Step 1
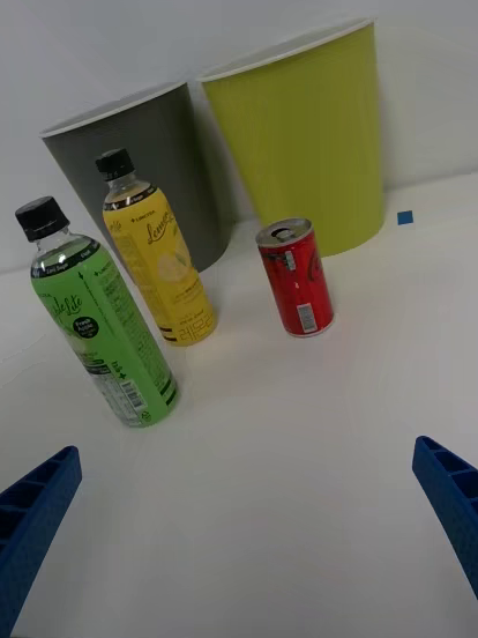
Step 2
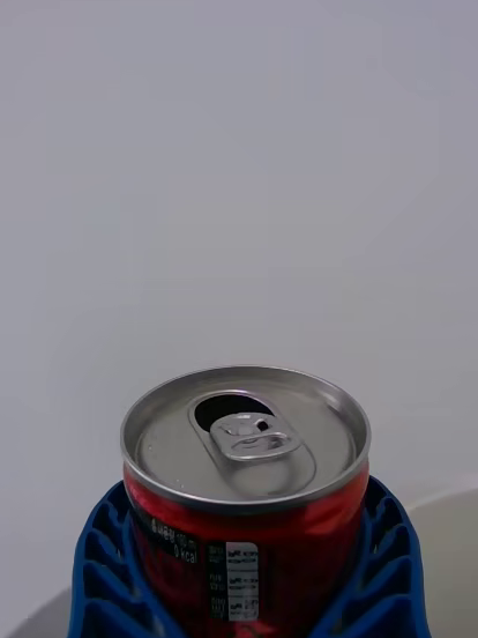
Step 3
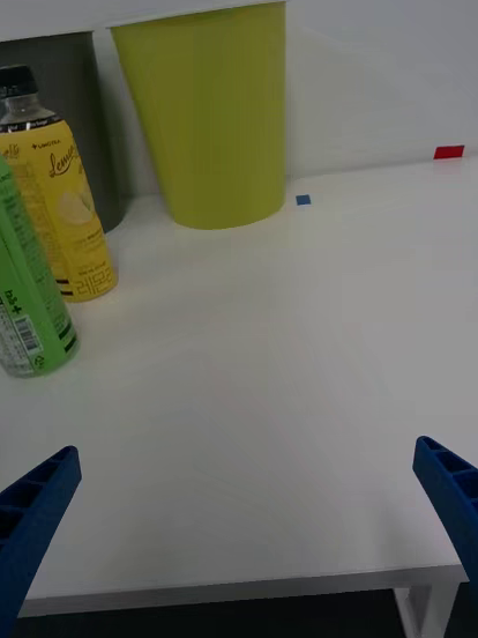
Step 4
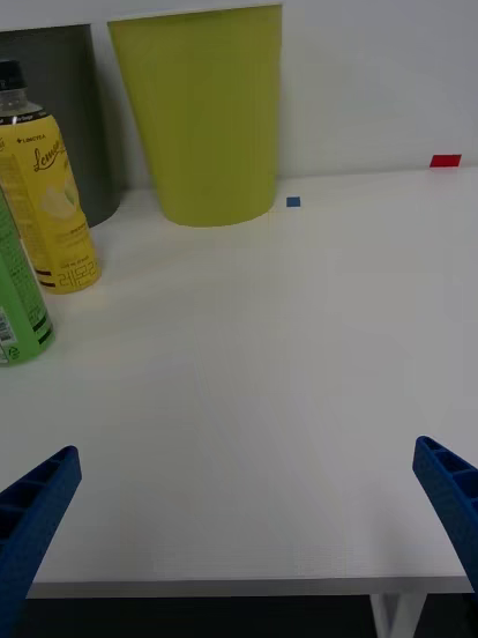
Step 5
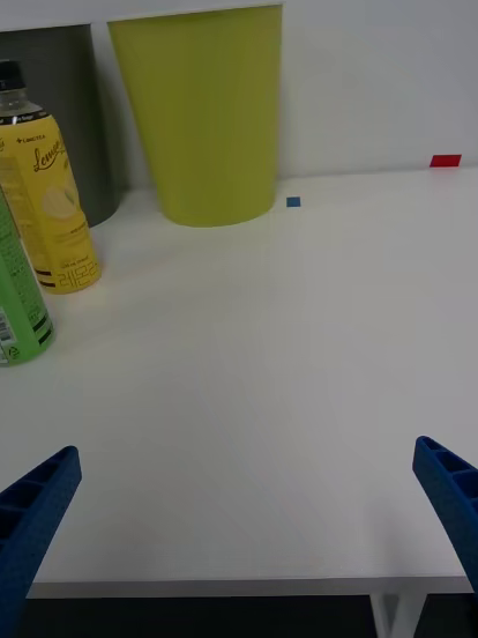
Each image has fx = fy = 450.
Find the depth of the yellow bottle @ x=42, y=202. ~41.3 cm
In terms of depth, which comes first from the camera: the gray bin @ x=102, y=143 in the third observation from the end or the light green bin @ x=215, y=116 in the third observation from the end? The light green bin
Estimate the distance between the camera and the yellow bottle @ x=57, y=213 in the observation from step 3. ~40.6 cm
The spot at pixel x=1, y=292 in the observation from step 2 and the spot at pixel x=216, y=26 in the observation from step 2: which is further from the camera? The spot at pixel x=1, y=292 in the observation from step 2
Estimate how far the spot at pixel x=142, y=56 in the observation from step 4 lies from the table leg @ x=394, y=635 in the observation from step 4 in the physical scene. ~110.5 cm
